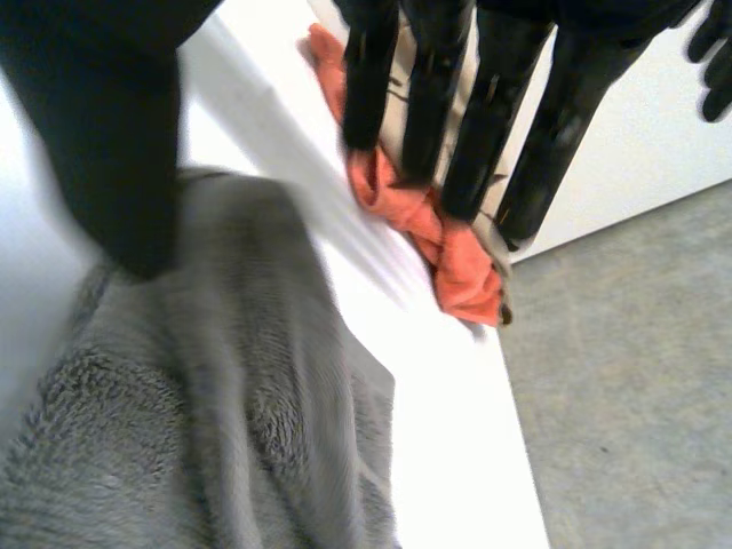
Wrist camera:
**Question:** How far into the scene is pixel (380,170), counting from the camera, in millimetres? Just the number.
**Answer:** 434

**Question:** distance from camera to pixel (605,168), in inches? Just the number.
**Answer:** 28.5

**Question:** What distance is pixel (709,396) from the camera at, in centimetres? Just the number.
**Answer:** 55.4

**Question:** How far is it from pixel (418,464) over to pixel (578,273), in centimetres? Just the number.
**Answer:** 54.4

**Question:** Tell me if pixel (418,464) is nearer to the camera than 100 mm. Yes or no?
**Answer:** No

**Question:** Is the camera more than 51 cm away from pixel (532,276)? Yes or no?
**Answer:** Yes

